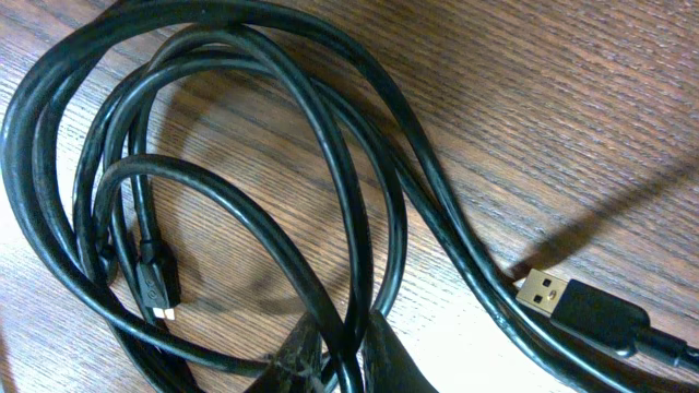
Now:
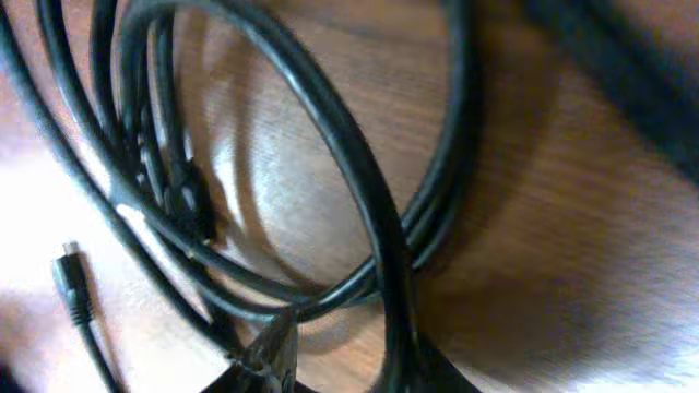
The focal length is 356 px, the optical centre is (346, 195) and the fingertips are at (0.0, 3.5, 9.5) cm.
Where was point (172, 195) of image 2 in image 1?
[142, 270]
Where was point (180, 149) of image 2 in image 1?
[152, 228]
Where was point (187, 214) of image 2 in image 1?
[155, 289]
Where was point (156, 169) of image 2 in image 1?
[123, 249]
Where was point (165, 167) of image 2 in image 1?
[133, 249]
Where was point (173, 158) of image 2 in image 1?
[143, 238]
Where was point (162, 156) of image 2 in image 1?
[127, 236]
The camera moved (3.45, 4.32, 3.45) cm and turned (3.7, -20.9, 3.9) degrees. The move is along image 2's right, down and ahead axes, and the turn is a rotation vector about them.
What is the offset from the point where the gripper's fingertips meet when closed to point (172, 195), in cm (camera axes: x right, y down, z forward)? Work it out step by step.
Match in image 1: (142, 270)
Lens distortion: small
Without the rotation = (142, 270) rotated by (-3.7, 20.9, -3.9) degrees = (294, 292)
Parallax in x = 294 - 172 = 122 px
Pixels from centre = 294 - 346 = -52 px
Depth = (focal length * move right - pixels from centre * move ahead) / parallax = (356 * 3.45 - (-52) * 3.45) / 122 = (1228.2 - (-179.4)) / 122 = 1407.6 / 122 = 11.5 cm
Right of the camera = (x - centre x) * depth / focal length = (172 - 346) * 11.5 / 356 = -5.6 cm
Down from the camera = (y - centre y) * depth / focal length = (195 - 195) * 11.5 / 356 = 0.0 cm
Offset = (right, down, depth) - fingertips = (-5.6, 0.0, 11.5) - (0.0, 3.5, 9.5) = (-5.6, -3.5, 2.0) cm
Between the fingers? no
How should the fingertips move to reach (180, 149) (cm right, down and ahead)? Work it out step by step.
Match in image 1: (152, 228)
Lens distortion: small
Without the rotation = (152, 228) rotated by (-3.7, 20.9, -3.9) degrees = (300, 254)
Parallax in x = 300 - 180 = 120 px
Pixels from centre = 300 - 346 = -46 px
Depth = (focal length * move right - pixels from centre * move ahead) / parallax = (356 * 3.45 - (-46) * 3.45) / 120 = (1228.2 - (-158.7)) / 120 = 1386.9 / 120 = 11.6 cm
Right of the camera = (x - centre x) * depth / focal length = (180 - 346) * 11.6 / 356 = -5.4 cm
Down from the camera = (y - centre y) * depth / focal length = (149 - 195) * 11.6 / 356 = -1.5 cm
Offset = (right, down, depth) - fingertips = (-5.4, -1.5, 11.6) - (0.0, 3.5, 9.5) = (-5.4, -5.0, 2.1) cm
Between the fingers? no
